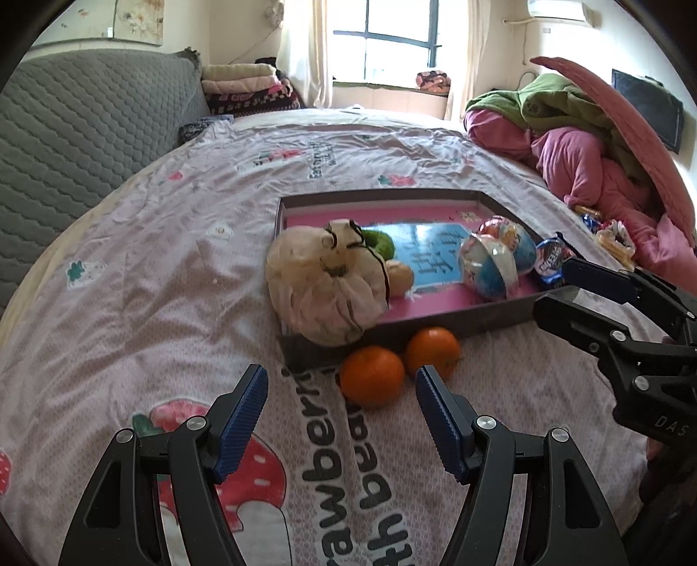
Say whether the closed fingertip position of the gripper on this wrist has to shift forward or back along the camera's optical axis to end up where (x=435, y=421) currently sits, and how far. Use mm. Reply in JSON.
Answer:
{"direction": "back", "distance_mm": 43}

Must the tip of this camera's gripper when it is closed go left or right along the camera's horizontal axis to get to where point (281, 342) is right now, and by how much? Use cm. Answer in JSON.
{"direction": "left", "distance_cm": 3.9}

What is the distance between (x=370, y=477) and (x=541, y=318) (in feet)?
0.41

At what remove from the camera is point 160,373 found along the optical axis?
0.523ft

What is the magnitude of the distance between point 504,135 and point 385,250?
0.90 meters

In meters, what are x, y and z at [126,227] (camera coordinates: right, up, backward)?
(-0.351, 0.116, -0.317)

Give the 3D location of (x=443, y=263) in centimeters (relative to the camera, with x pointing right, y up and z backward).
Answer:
(10.2, 3.6, -26.3)

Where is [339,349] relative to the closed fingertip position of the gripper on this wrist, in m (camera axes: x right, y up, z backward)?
(-0.003, 0.001, -0.044)

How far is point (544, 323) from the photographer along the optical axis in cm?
10.8

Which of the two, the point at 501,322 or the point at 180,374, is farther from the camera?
the point at 501,322

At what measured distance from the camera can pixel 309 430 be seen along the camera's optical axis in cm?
14.5

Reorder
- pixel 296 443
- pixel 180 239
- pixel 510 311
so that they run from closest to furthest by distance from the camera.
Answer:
pixel 296 443 → pixel 510 311 → pixel 180 239

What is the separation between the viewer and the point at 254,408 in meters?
0.10

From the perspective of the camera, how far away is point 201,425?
0.07 meters

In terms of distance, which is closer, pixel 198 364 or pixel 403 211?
pixel 198 364

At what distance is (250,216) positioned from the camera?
1.076 feet

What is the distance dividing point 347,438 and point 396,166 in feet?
1.68

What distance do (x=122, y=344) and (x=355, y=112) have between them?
5.154 ft

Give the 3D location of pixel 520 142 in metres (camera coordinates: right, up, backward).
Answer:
(0.618, 0.550, -0.674)

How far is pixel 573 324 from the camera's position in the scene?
0.301 ft

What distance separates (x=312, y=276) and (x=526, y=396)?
175 mm

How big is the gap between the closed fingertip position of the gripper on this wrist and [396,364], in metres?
0.04

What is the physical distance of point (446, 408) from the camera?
83 mm

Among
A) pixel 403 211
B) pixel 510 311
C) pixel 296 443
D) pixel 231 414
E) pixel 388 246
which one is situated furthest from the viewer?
pixel 403 211

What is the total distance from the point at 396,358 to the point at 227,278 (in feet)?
0.58

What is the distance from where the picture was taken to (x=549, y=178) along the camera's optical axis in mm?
545

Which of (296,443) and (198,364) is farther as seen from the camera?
(198,364)
